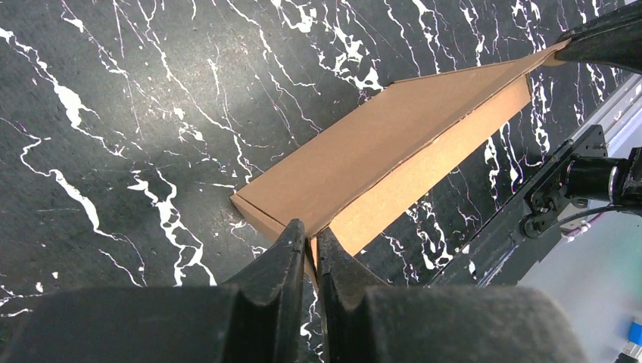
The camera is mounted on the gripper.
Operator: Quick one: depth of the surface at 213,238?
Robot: 27 cm
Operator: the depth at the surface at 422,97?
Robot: 25 cm
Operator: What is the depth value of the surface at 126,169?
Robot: 24 cm
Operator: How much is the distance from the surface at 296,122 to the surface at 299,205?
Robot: 12 cm
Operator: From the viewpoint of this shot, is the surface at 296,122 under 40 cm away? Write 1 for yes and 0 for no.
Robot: 1
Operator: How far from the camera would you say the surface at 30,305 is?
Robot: 22 cm
